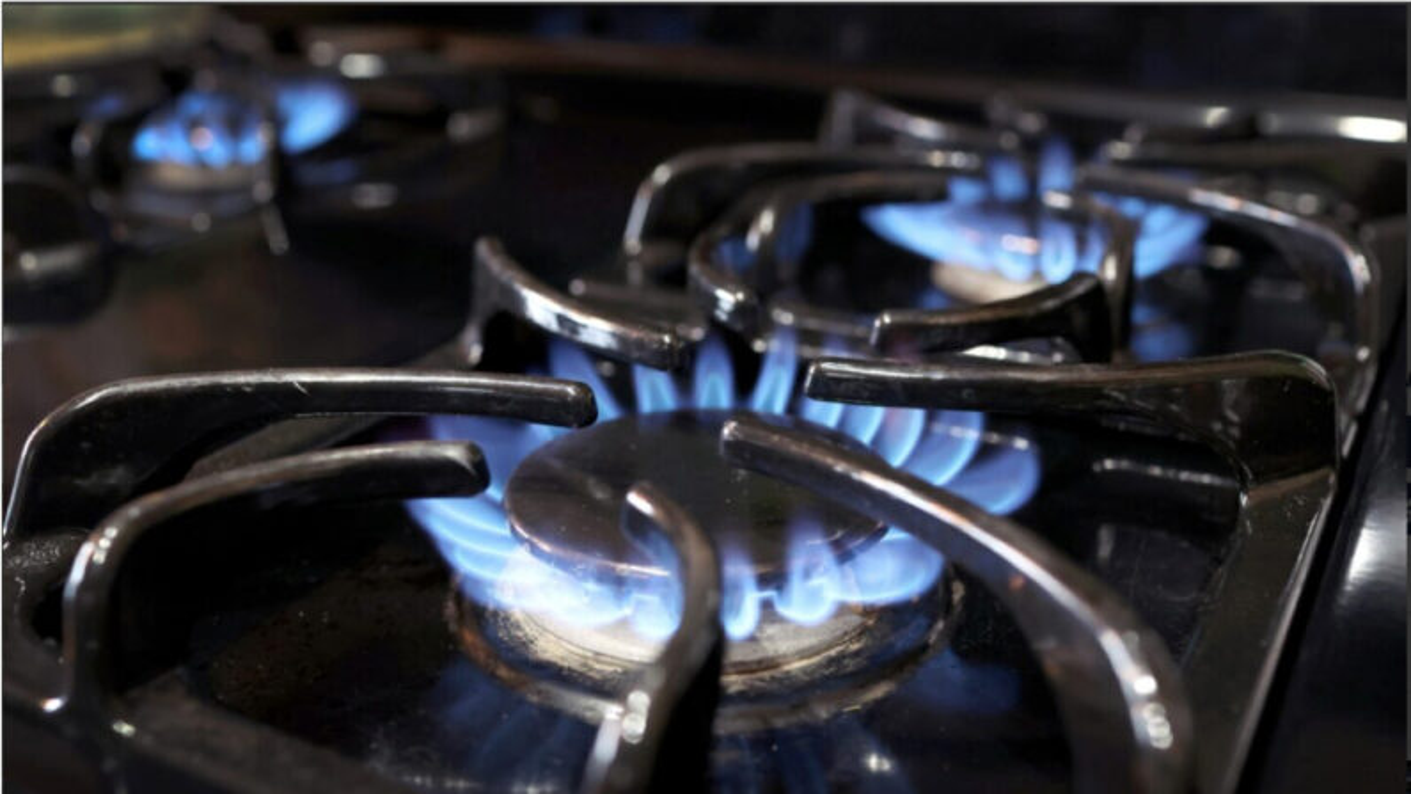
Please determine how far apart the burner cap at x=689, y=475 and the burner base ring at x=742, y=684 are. About 0.053 meters.
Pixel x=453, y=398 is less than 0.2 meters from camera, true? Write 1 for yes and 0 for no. 0
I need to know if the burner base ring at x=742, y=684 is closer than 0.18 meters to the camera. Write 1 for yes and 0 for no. 0
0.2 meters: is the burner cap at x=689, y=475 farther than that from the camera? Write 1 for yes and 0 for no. 1
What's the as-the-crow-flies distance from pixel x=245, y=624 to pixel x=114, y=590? About 0.055 meters.
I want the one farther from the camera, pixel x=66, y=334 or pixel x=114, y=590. Pixel x=66, y=334.
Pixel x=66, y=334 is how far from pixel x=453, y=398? About 0.186 meters.
